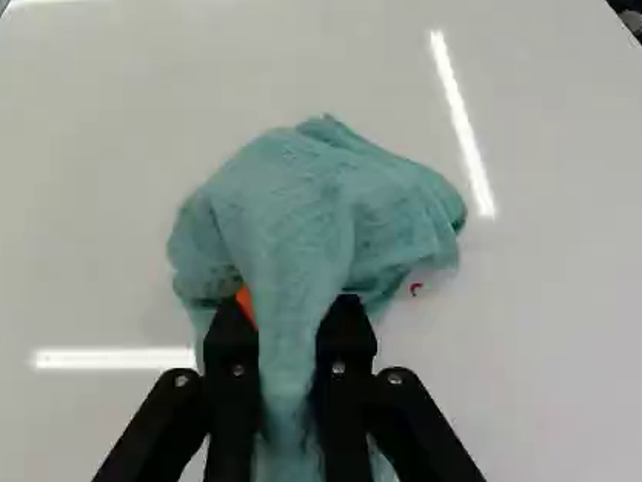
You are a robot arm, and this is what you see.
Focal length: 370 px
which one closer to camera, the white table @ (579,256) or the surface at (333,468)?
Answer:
The surface at (333,468)
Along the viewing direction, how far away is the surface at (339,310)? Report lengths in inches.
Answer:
Roughly 5.9 inches
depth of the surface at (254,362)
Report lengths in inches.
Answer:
Roughly 5.1 inches
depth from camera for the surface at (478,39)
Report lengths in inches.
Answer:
Roughly 12.8 inches
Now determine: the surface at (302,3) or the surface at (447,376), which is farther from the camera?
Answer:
The surface at (302,3)
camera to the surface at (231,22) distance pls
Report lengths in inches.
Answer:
Roughly 13.1 inches
